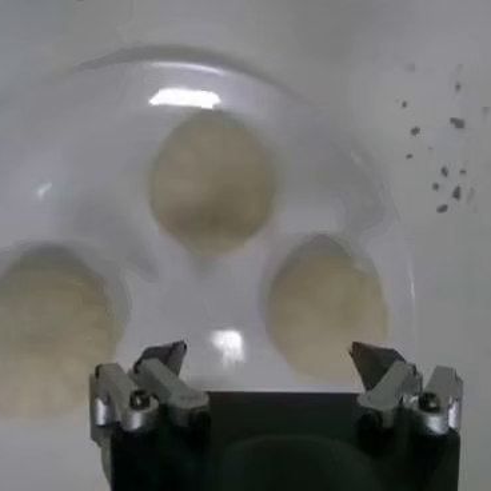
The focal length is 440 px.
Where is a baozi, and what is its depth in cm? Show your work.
Pixel: (212, 180)
Opposite edges: (164, 140), (262, 227)
Span in the image = sqrt((262 - 164)**2 + (227 - 140)**2) = 131 px
Real span ~ 8.4 cm
Distance = focal length * real span / span in the image = 440 * 8.4 / 131 = 28.2 cm
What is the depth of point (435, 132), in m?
0.34
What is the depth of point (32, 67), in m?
0.26
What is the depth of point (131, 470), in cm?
12.6
